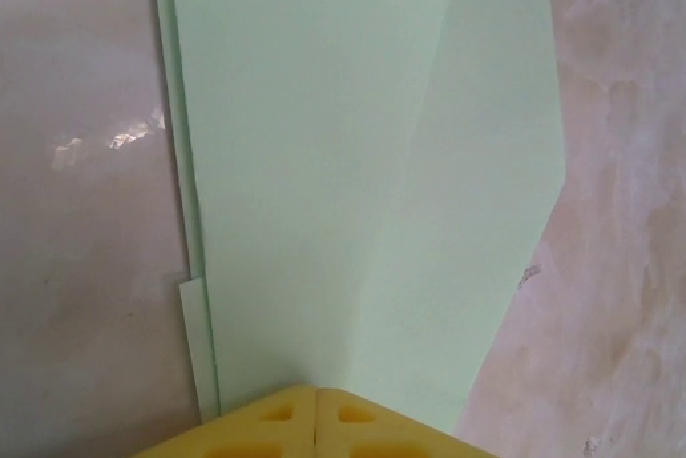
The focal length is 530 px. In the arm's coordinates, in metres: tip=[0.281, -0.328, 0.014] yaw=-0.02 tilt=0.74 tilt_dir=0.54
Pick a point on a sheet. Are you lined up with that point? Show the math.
Sheet: pixel (360, 168)
Where the gripper would land if it went straight down: (308, 410)
Offset right in the picture ≈ 0.010 m
Offset up in the picture ≈ 0.044 m
Picture right, in the arm's axes = (cos(yaw), sin(yaw)) = (cos(-0.02), sin(-0.02)) = (1.000, -0.020)
Picture up, in the arm's axes = (-sin(yaw), cos(yaw)) = (0.020, 1.000)
Move = offset right × picture right + offset up × picture up = 0.010 × (1.000, -0.020) + 0.044 × (0.020, 1.000) = (0.011, 0.044) m
Goal = tip + move = (0.281, -0.328) + (0.011, 0.044) = (0.292, -0.284) m
Distance to move = √(0.011² + 0.044²) = 0.045 m
Lined up (within 0.02 m)? 0.045 ≥ 0.02, so no
